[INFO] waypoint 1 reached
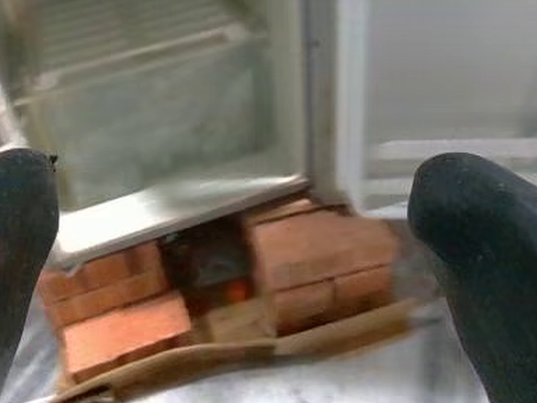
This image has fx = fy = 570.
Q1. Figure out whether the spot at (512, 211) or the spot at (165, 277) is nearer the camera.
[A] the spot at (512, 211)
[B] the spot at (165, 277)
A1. [A]

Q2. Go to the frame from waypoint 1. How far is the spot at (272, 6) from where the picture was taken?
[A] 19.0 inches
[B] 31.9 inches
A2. [B]

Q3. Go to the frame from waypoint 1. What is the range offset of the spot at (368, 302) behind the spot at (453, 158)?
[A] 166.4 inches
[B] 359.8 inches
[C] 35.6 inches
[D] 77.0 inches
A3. [C]

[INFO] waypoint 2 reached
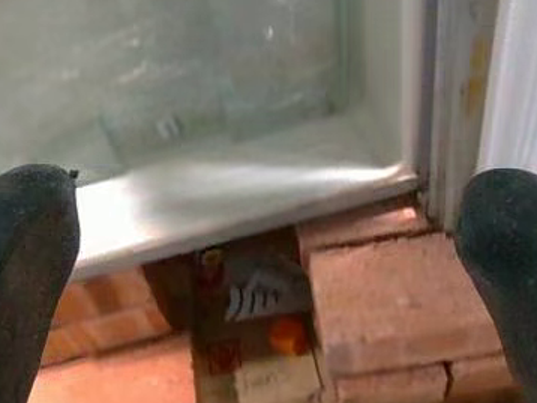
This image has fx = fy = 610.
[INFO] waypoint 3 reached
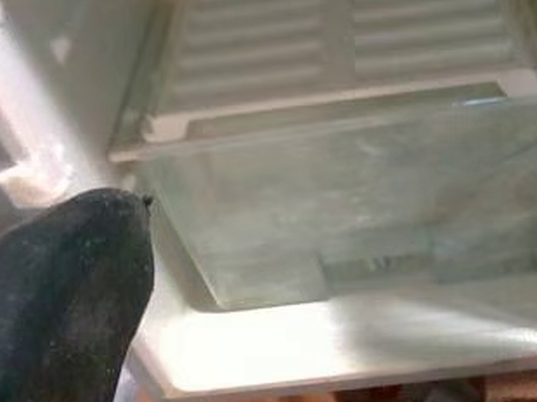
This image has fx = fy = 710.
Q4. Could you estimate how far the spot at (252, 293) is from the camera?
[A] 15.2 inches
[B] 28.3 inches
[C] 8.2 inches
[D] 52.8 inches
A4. [B]

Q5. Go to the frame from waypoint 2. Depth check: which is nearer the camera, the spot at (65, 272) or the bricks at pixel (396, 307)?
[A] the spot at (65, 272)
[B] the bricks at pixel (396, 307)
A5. [A]

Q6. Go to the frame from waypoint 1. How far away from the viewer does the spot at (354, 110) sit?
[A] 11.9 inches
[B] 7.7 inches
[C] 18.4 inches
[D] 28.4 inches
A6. [D]

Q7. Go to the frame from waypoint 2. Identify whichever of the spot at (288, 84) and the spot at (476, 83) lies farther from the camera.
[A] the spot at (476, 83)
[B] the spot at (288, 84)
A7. [B]

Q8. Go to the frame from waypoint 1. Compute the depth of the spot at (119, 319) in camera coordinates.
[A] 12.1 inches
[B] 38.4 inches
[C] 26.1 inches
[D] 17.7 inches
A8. [B]

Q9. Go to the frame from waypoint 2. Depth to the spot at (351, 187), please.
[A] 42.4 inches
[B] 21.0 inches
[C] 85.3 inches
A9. [B]

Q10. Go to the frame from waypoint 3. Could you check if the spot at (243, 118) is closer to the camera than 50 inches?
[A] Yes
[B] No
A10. [A]

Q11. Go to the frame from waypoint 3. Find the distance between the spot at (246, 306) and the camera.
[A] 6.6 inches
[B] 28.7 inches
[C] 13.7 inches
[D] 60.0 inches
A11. [B]

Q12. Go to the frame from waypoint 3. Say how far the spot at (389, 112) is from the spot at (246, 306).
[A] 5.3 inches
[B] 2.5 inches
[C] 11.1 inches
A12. [C]

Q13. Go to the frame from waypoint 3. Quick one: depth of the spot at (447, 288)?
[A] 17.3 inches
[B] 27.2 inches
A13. [B]

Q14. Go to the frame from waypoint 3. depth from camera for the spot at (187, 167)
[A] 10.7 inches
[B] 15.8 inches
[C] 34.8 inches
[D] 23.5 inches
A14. [D]

